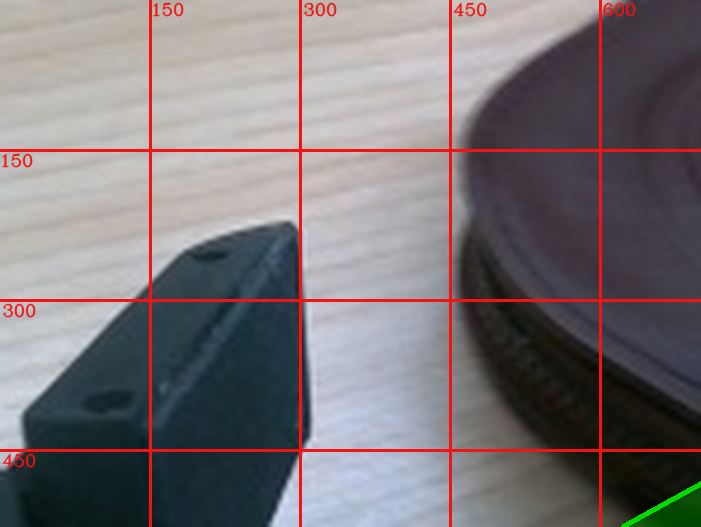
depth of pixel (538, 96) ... 14.2 cm.
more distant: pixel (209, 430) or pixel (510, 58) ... Pixel (510, 58).
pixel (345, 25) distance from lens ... 19.7 cm.
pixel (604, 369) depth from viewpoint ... 11.9 cm.
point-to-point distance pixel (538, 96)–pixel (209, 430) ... 8.1 cm.
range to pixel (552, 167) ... 13.3 cm.
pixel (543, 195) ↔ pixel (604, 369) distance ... 2.5 cm.
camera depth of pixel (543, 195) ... 13.0 cm.
